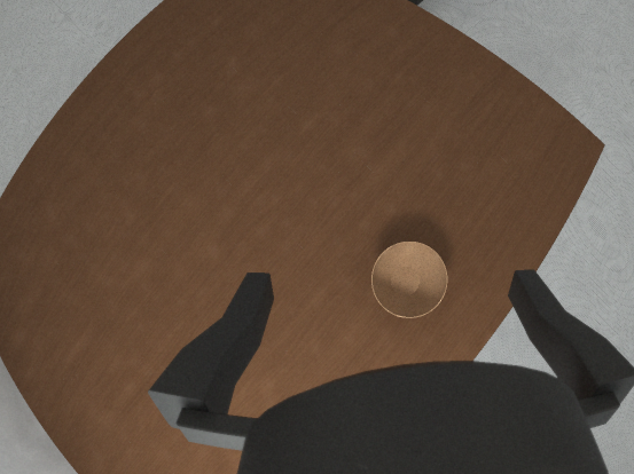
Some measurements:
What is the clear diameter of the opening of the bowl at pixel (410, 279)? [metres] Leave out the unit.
0.096

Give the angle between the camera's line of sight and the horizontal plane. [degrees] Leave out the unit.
79

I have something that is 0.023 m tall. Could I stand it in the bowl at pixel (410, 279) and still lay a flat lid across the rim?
Yes

